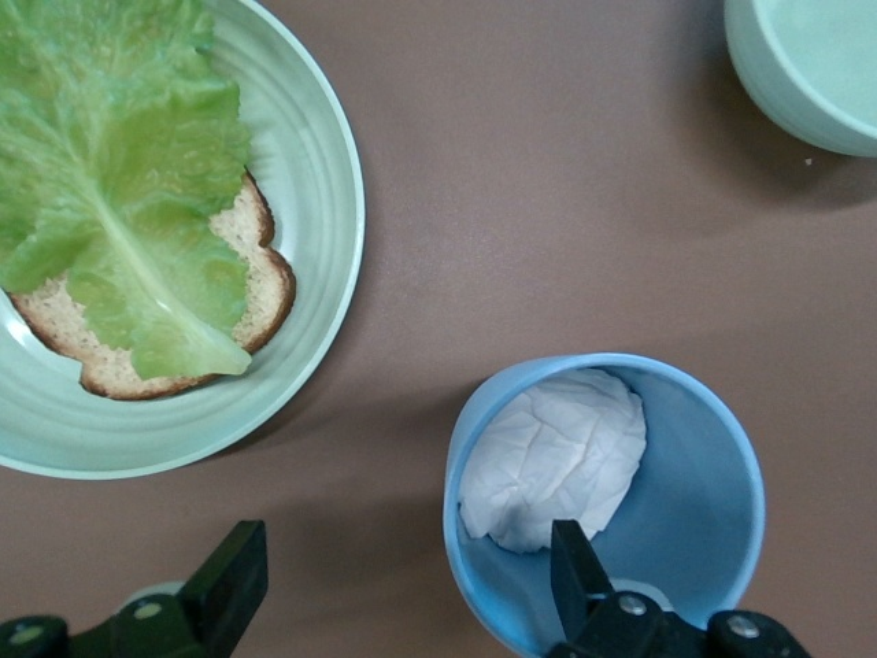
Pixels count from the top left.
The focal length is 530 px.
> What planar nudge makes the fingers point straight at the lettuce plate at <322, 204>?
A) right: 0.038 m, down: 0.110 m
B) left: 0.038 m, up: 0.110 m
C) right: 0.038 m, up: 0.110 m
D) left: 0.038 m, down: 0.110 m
B
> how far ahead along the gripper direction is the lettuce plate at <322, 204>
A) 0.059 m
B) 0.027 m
A
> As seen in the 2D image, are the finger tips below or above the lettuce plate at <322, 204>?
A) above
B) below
B
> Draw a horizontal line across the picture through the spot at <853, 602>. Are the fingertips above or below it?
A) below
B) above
B
